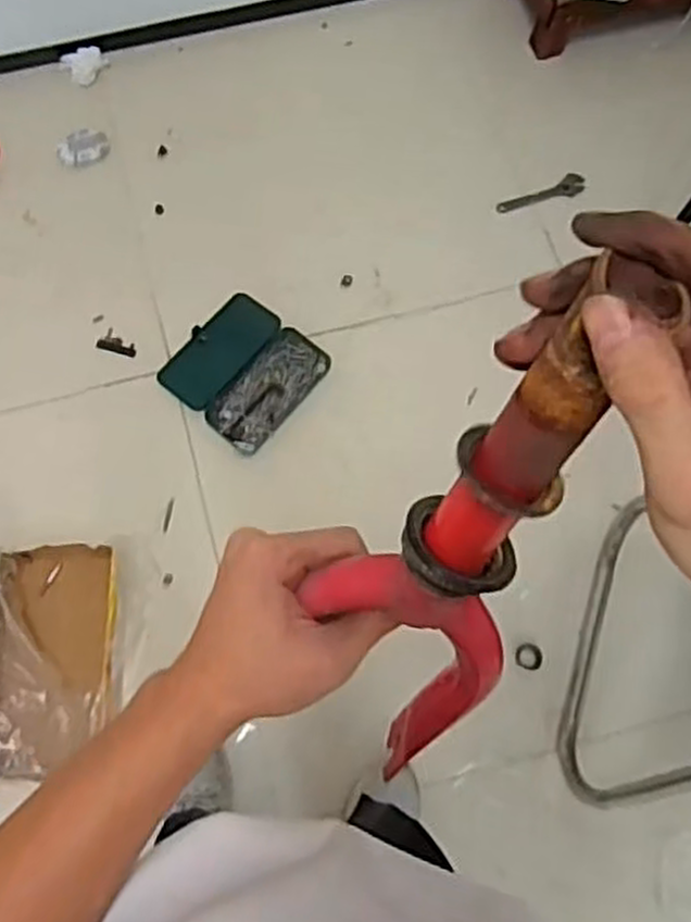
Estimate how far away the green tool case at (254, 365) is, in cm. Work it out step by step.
Opposite edges: (298, 331), (213, 431)
True span ≈ 24.9 cm
Span in pixels = sqrt((298 - 213)^2 + (431 - 331)^2) = 131 px
Focal length ≈ 840 px
Depth = focal length * true span / span in pixels = 840 * 24.9 / 131 = 159.7 cm
